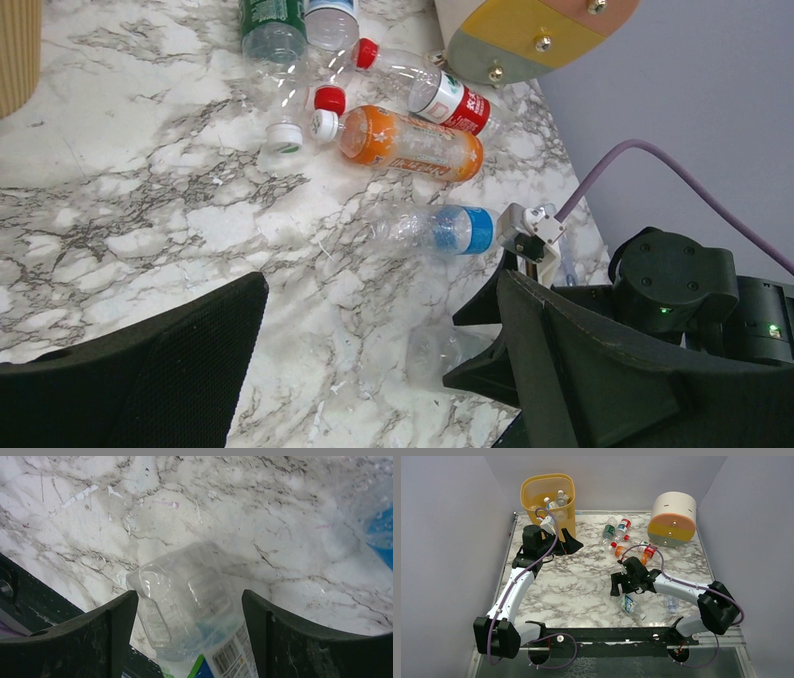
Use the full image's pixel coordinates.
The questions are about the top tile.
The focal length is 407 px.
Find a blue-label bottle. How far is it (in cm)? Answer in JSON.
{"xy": [440, 229], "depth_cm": 50.3}
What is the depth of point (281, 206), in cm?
39.9
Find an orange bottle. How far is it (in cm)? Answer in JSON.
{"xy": [413, 143], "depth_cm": 44.6}
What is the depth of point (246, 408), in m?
0.34
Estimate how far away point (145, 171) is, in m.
0.33
